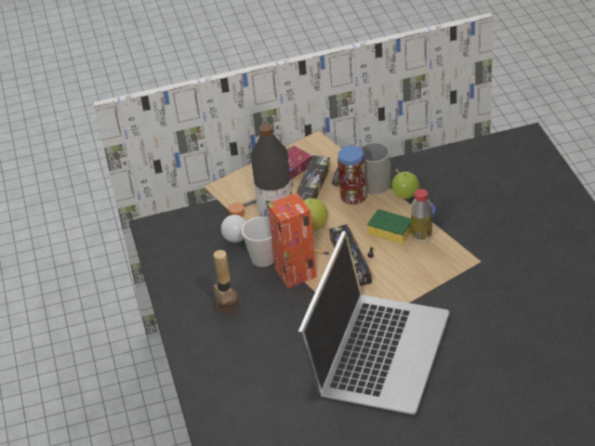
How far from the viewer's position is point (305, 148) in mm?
3451

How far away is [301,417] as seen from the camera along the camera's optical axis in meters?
2.763

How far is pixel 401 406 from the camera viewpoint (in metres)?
2.748

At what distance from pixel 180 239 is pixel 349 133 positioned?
0.754 m

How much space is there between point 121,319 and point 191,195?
0.595 m

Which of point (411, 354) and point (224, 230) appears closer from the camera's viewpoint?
point (411, 354)

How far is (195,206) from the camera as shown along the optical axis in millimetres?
3308

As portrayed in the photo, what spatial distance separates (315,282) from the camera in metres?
3.065

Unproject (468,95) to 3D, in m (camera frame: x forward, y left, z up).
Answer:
(3.789, -0.496, 0.371)

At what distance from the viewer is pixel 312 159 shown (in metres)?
3.357

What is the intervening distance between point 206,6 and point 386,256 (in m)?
2.624

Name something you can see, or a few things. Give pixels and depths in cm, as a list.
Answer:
- box (313, 177): 330.1 cm
- ball (232, 229): 314.9 cm

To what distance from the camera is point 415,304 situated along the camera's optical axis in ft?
9.744

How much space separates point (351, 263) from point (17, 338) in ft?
5.104

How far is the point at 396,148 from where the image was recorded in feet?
12.602

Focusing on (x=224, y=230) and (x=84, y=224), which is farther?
(x=84, y=224)

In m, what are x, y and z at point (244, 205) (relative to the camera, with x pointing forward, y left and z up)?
(3.284, 0.132, 0.043)

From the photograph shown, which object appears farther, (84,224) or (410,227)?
(84,224)
